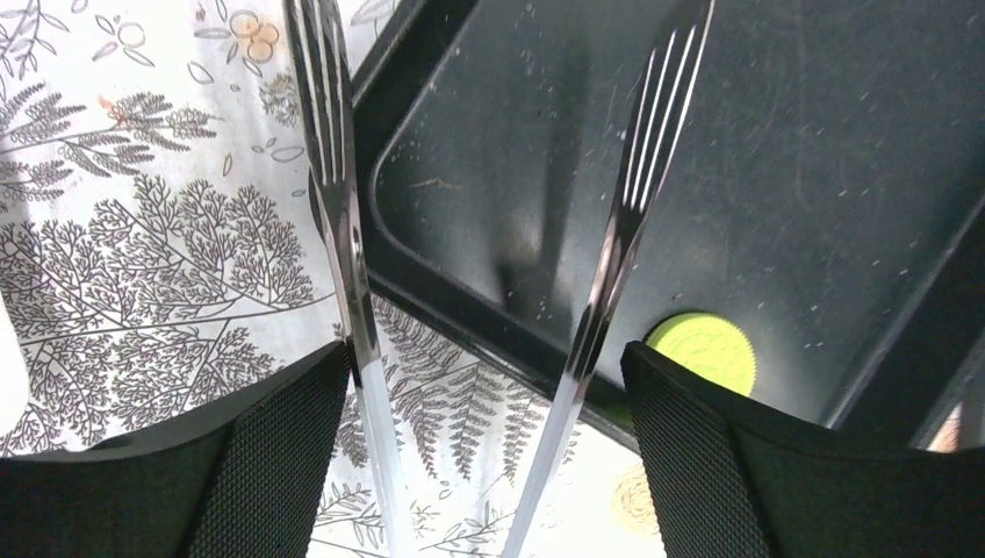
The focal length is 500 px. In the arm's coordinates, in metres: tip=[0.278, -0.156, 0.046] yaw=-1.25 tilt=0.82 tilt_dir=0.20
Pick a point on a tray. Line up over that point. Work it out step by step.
Tray: at (815, 237)
Spot straight below the gripper: (483, 339)
Gap right in the picture ≈ 0.135 m
Gap up in the picture ≈ 0.034 m
Picture right, in the arm's axes = (cos(yaw), sin(yaw)) = (cos(-1.25), sin(-1.25)) = (0.315, -0.949)
Picture up, in the arm's axes = (-sin(yaw), cos(yaw)) = (0.949, 0.315)
Move = gap right × picture right + gap up × picture up = 0.135 × (0.315, -0.949) + 0.034 × (0.949, 0.315) = (0.075, -0.117) m
Target = tip + move = (0.278, -0.156) + (0.075, -0.117) = (0.353, -0.273) m
Distance to move = √(0.075² + (-0.117)²) = 0.139 m
Lined up before the move (within 0.02 m)? 0.139 ≥ 0.02, so no
